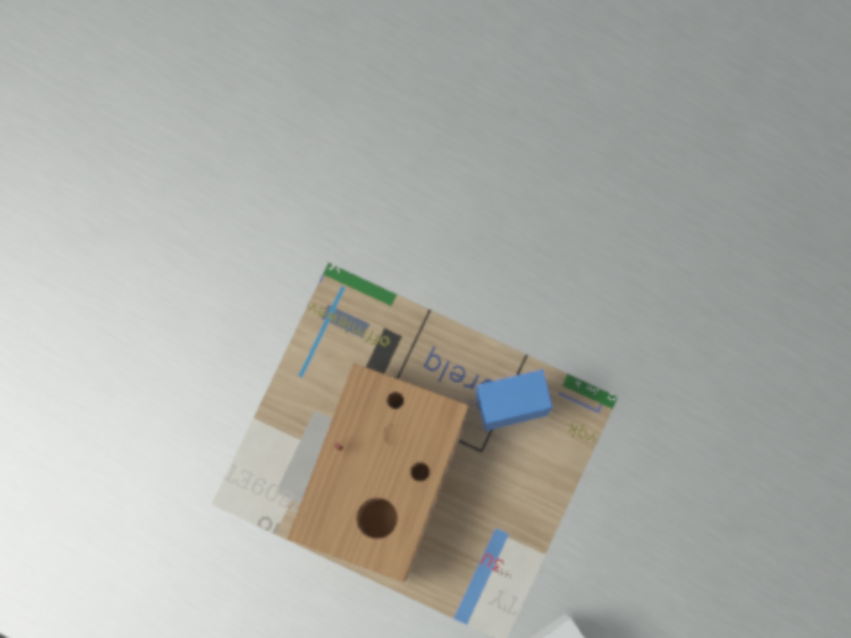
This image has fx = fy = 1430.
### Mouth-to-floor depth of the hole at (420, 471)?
Around 3 cm.

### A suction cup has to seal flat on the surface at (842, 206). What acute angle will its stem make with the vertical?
Around 0°.

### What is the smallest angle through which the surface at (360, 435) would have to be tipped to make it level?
Around 0°.

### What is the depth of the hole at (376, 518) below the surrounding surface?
Around 5 cm.

